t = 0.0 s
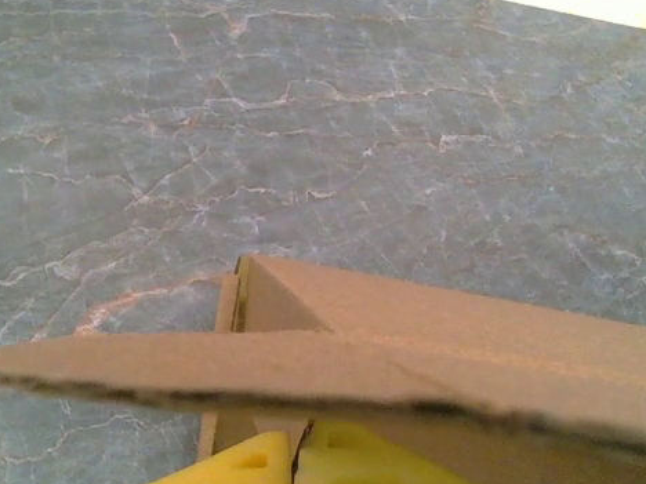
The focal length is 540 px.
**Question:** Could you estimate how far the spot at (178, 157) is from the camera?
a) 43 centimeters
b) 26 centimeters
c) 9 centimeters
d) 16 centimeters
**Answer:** b

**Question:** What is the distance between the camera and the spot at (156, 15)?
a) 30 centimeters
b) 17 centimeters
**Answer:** a

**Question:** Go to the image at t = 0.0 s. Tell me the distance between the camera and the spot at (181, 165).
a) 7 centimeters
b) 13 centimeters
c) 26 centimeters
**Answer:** c

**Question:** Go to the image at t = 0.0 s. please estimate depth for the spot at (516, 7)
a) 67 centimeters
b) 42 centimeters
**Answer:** b

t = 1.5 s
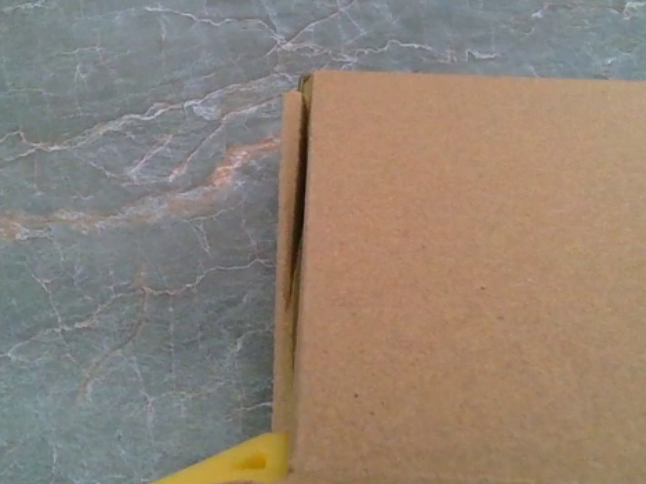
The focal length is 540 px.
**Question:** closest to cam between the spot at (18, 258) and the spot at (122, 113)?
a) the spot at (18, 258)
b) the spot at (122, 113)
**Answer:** a

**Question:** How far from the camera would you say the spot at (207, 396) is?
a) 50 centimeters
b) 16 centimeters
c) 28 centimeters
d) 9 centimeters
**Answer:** b

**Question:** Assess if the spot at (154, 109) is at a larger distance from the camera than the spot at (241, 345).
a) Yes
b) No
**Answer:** a

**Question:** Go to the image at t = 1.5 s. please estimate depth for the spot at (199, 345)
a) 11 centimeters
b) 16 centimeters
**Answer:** b

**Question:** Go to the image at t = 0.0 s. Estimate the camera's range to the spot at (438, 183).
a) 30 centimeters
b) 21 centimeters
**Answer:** a

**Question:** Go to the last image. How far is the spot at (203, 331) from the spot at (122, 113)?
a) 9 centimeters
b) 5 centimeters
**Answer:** a

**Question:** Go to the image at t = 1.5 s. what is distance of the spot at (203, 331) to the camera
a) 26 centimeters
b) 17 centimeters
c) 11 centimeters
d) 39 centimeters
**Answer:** b

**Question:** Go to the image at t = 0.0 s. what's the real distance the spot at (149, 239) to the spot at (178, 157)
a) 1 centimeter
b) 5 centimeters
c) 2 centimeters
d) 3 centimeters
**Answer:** b

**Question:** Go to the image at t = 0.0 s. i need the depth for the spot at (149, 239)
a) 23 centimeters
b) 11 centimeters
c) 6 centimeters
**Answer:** a

